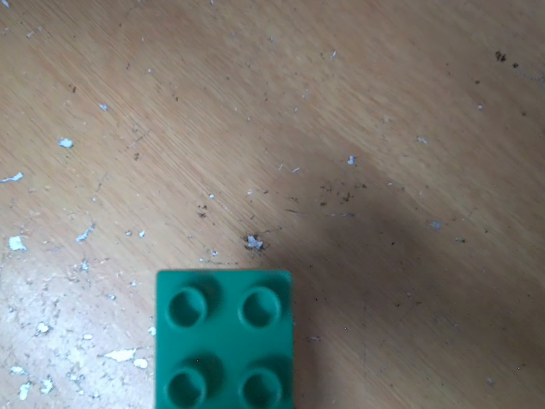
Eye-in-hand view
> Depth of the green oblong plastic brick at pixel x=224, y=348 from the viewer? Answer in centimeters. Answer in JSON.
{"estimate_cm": 7.9}
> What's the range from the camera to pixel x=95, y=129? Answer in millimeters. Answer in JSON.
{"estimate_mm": 168}
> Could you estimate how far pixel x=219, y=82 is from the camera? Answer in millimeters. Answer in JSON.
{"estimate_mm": 176}
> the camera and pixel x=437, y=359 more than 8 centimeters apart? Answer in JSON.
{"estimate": true}
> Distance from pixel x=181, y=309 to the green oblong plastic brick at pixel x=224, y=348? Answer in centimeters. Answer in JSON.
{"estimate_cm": 1.3}
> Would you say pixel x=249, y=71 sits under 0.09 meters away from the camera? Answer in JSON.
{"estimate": false}
